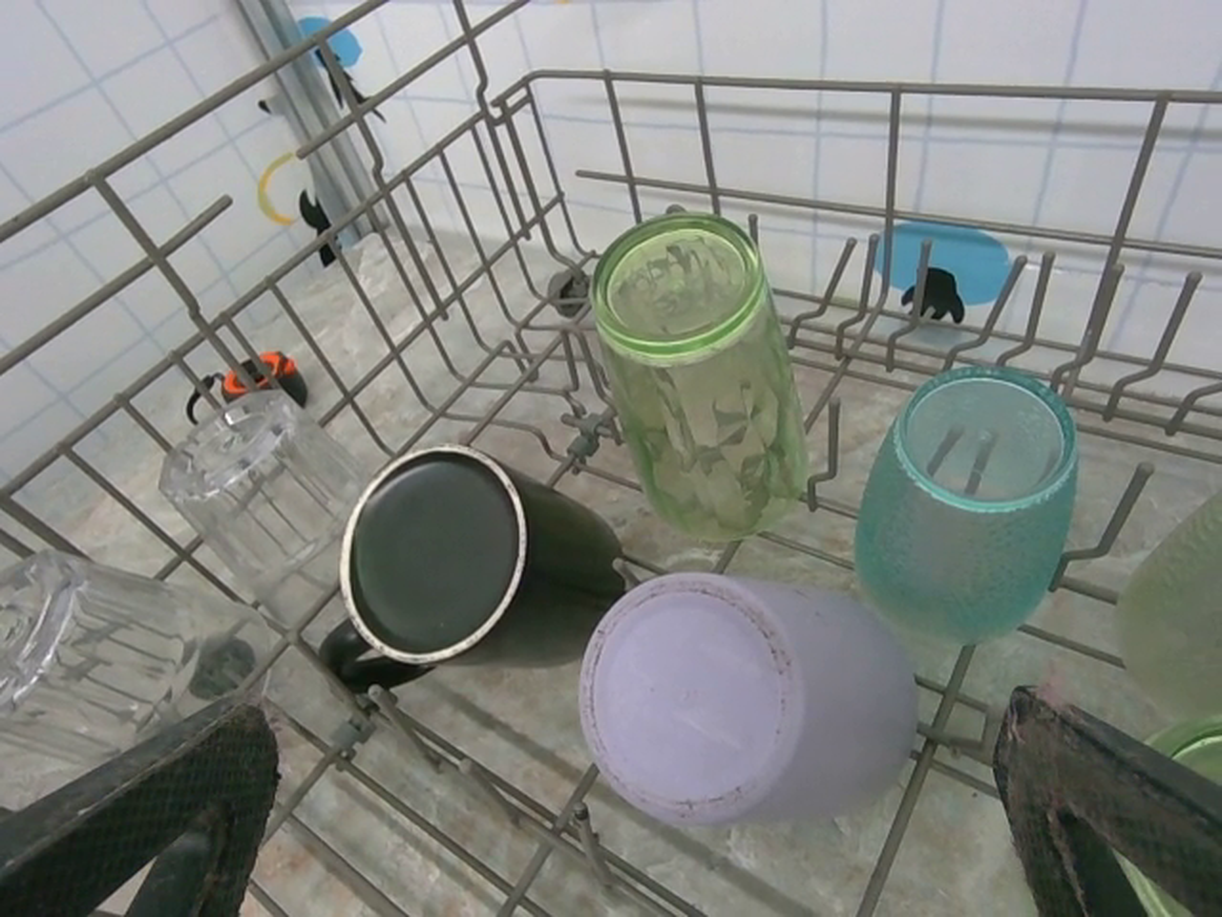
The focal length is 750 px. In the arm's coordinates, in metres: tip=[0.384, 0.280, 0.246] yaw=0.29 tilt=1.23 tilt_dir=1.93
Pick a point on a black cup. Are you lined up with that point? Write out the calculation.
Black cup: at (449, 554)
Going straight down, the gripper lands: below the image
Offset right in the image ≈ -0.089 m
Offset up in the image ≈ 0.121 m
Image right, in the arm's axes = (cos(yaw), sin(yaw)) = (cos(0.29), sin(0.29)) = (0.958, 0.286)
Image up, in the arm's axes = (-sin(yaw), cos(yaw)) = (-0.286, 0.958)
Move = offset right × image right + offset up × image up = -0.089 × (0.958, 0.286) + 0.121 × (-0.286, 0.958) = (-0.120, 0.090) m
Target = tip + move = (0.384, 0.280) + (-0.120, 0.090) = (0.264, 0.370) m
Distance to move = √((-0.120)² + 0.090²) = 0.150 m
Lined up (within 0.02 m)? 0.150 ≥ 0.02, so no
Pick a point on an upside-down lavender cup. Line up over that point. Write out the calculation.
Upside-down lavender cup: at (745, 698)
Going straight down, the gripper lands: below the image
Offset right in the image ≈ 0.010 m
Offset up in the image ≈ 0.042 m
Image right, in the arm's axes = (cos(yaw), sin(yaw)) = (cos(0.29), sin(0.29)) = (0.958, 0.286)
Image up, in the arm's axes = (-sin(yaw), cos(yaw)) = (-0.286, 0.958)
Move = offset right × image right + offset up × image up = 0.010 × (0.958, 0.286) + 0.042 × (-0.286, 0.958) = (-0.002, 0.043) m
Target = tip + move = (0.384, 0.280) + (-0.002, 0.043) = (0.382, 0.323) m
Distance to move = √((-0.002)² + 0.043²) = 0.043 m
Lined up before the move (within 0.02 m)? 0.043 ≥ 0.02, so no
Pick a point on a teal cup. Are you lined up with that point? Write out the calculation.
Teal cup: at (965, 501)
Going straight down, the gripper lands: below the image
Offset right in the image ≈ 0.082 m
Offset up in the image ≈ 0.108 m
Image right, in the arm's axes = (cos(yaw), sin(yaw)) = (cos(0.29), sin(0.29)) = (0.958, 0.286)
Image up, in the arm's axes = (-sin(yaw), cos(yaw)) = (-0.286, 0.958)
Move = offset right × image right + offset up × image up = 0.082 × (0.958, 0.286) + 0.108 × (-0.286, 0.958) = (0.048, 0.127) m
Target = tip + move = (0.384, 0.280) + (0.048, 0.127) = (0.432, 0.407) m
Distance to move = √(0.048² + 0.127²) = 0.136 m
Lined up (within 0.02 m)? 0.136 ≥ 0.02, so no
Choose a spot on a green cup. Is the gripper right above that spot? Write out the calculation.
Green cup: at (697, 373)
Going straight down, the gripper lands: below the image
Offset right in the image ≈ 0.008 m
Offset up in the image ≈ 0.152 m
Image right, in the arm's axes = (cos(yaw), sin(yaw)) = (cos(0.29), sin(0.29)) = (0.958, 0.286)
Image up, in the arm's axes = (-sin(yaw), cos(yaw)) = (-0.286, 0.958)
Move = offset right × image right + offset up × image up = 0.008 × (0.958, 0.286) + 0.152 × (-0.286, 0.958) = (-0.036, 0.148) m
Target = tip + move = (0.384, 0.280) + (-0.036, 0.148) = (0.348, 0.428) m
Distance to move = √((-0.036)² + 0.148²) = 0.152 m
Lined up (within 0.02 m)? 0.152 ≥ 0.02, so no
